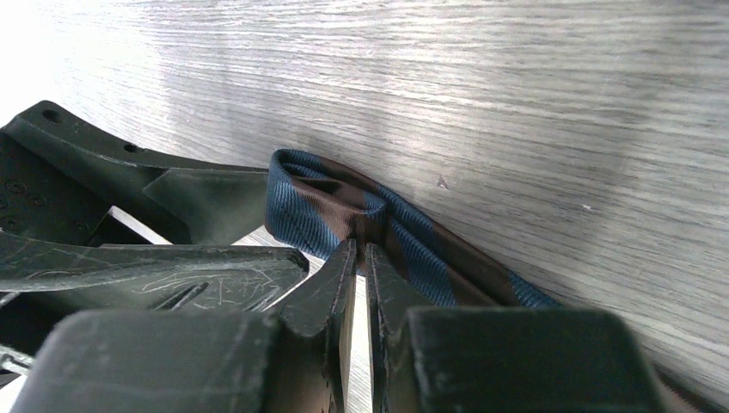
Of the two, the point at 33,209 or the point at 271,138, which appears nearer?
the point at 33,209

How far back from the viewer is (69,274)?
0.365ft

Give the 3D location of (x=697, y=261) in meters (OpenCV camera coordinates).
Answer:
(0.082, 0.013, 0.091)

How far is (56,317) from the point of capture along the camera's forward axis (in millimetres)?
126

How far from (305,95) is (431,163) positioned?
0.068m

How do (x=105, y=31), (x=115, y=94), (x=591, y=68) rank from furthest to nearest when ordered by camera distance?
(x=115, y=94), (x=105, y=31), (x=591, y=68)

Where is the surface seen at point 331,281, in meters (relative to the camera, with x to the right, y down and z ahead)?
(-0.009, 0.020, 0.100)

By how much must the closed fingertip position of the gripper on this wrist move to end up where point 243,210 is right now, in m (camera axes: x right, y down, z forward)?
(-0.057, -0.016, 0.031)

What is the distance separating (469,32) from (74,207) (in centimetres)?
17.4

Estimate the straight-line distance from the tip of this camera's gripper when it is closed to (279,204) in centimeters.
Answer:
3.8

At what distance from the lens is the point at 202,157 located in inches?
9.66

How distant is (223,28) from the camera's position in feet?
0.611

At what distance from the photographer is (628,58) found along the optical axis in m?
0.087

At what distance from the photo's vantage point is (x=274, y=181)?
153mm

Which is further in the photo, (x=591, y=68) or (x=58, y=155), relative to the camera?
(x=58, y=155)

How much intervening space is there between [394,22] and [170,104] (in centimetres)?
19.2

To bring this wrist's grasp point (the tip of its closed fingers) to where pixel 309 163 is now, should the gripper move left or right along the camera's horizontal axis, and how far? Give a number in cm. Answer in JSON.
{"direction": "left", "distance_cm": 2.2}

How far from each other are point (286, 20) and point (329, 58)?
2.9 centimetres

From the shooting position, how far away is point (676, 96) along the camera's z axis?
8.4 cm

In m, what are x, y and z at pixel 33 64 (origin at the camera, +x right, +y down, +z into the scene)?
(-0.428, -0.183, 0.473)

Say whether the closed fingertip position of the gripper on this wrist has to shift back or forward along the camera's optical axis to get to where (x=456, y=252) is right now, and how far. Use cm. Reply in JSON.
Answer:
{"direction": "back", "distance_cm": 1.8}

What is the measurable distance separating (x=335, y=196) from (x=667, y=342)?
0.115 m

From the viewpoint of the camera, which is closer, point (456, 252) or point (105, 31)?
point (456, 252)

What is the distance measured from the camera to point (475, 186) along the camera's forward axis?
12.4cm

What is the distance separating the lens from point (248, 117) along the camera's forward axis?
7.77 inches

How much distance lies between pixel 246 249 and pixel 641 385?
0.398 feet

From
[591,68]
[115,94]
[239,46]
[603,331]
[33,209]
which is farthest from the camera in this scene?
[115,94]
